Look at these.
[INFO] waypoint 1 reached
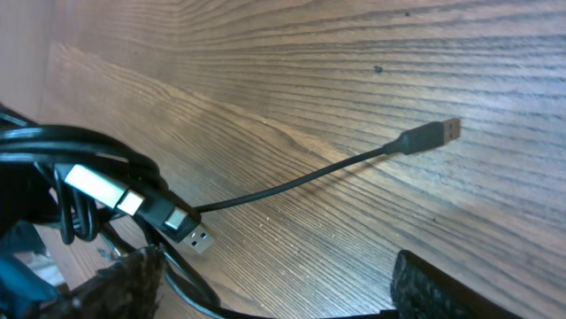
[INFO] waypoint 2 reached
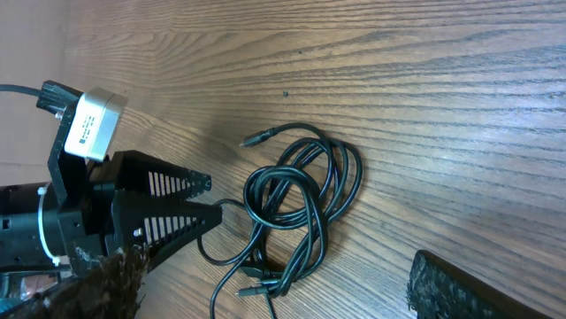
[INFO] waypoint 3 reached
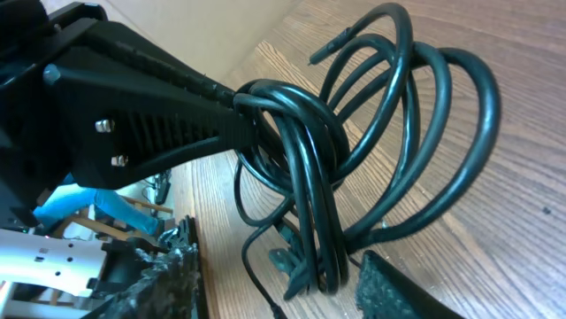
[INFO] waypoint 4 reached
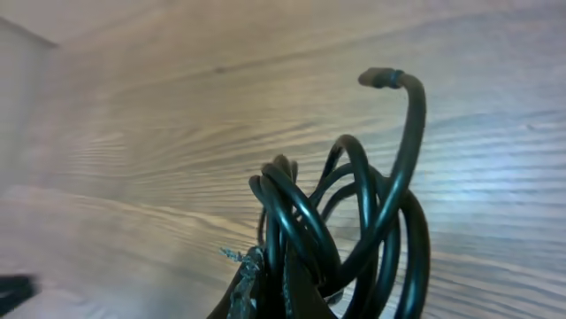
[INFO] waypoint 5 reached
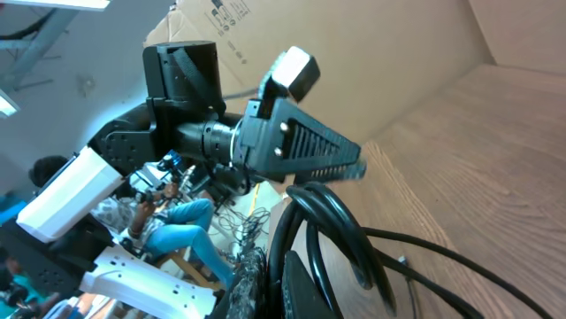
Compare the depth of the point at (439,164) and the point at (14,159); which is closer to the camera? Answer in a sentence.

Comparing how far the point at (439,164) and the point at (14,159) are from the camera, the nearer is the point at (439,164).

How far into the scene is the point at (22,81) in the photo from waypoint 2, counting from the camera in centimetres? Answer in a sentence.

In camera coordinates, the point at (22,81) in the photo from waypoint 2 has a depth of 70.0 cm.

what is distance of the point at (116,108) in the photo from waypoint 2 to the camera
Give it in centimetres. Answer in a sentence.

Measured from the camera, the point at (116,108) in the photo from waypoint 2 is 19.0 cm away.

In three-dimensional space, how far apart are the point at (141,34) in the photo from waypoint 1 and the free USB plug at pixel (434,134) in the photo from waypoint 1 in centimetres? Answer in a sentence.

The distance separating the point at (141,34) in the photo from waypoint 1 and the free USB plug at pixel (434,134) in the photo from waypoint 1 is roughly 40.0 cm.

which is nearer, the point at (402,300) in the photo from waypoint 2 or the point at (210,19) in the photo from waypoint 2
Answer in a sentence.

From the camera's viewpoint, the closer of the point at (402,300) in the photo from waypoint 2 and the point at (210,19) in the photo from waypoint 2 is the point at (402,300) in the photo from waypoint 2.

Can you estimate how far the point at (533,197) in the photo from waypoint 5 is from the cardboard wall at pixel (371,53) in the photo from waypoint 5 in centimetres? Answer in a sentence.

Measured point to point, the cardboard wall at pixel (371,53) in the photo from waypoint 5 and the point at (533,197) in the photo from waypoint 5 are 56.3 cm apart.

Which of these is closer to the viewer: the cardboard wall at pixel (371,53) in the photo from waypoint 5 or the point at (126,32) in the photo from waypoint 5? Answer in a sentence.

Of the cardboard wall at pixel (371,53) in the photo from waypoint 5 and the point at (126,32) in the photo from waypoint 5, nearest the camera position is the cardboard wall at pixel (371,53) in the photo from waypoint 5.

